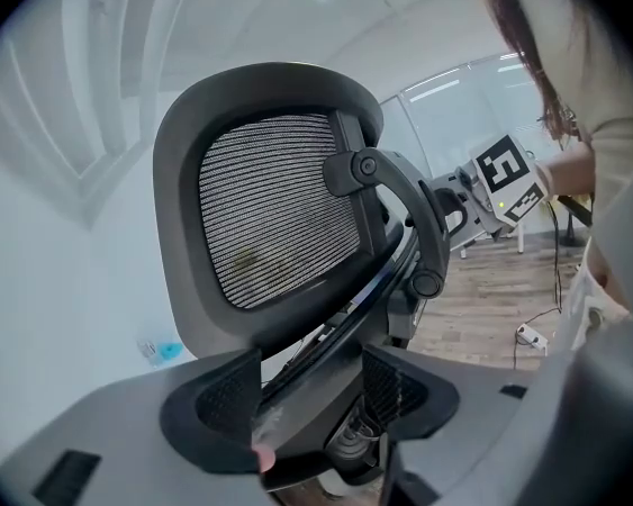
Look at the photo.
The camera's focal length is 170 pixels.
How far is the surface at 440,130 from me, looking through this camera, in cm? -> 171.2 cm.
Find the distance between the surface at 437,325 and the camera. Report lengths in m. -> 1.112 m.
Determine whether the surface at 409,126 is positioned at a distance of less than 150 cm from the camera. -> No.
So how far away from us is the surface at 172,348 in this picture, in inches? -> 26.2 in.
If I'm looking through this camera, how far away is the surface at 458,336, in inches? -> 36.8 in.
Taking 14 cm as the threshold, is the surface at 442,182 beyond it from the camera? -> Yes.
